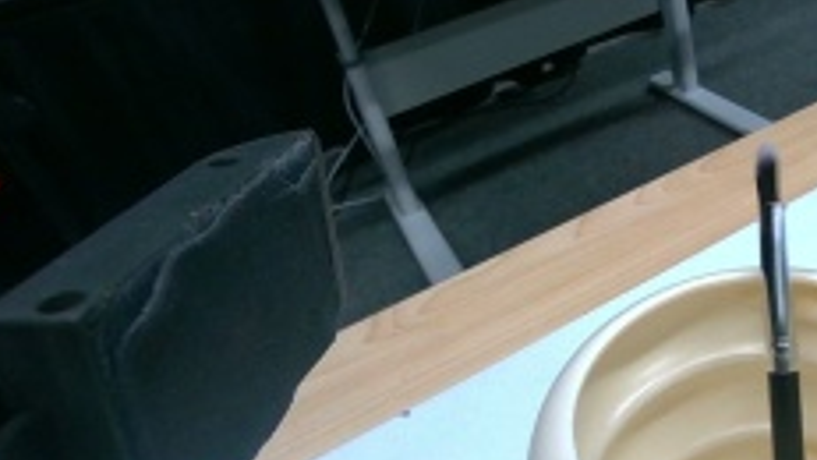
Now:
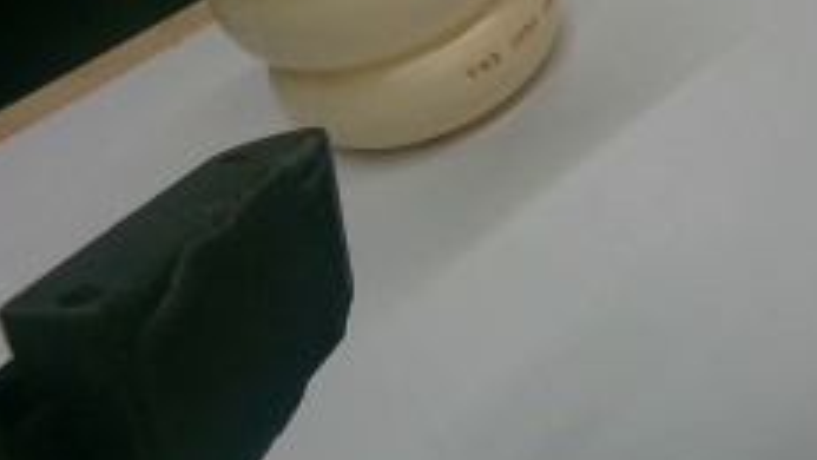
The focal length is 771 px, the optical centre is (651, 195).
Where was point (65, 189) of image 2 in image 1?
out of view
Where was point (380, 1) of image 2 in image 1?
out of view
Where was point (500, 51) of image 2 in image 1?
out of view
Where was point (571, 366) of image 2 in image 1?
out of view
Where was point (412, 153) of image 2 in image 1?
out of view
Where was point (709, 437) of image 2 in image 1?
out of view
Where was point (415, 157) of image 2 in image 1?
out of view
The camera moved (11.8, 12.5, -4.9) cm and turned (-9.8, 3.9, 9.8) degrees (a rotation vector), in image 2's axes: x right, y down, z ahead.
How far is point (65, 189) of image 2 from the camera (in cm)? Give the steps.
Match in image 1: out of view, so can't triangulate
Estimated depth ≈ 29.4 cm
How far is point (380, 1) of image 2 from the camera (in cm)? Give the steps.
Match in image 1: out of view, so can't triangulate
Estimated depth ≈ 21.2 cm
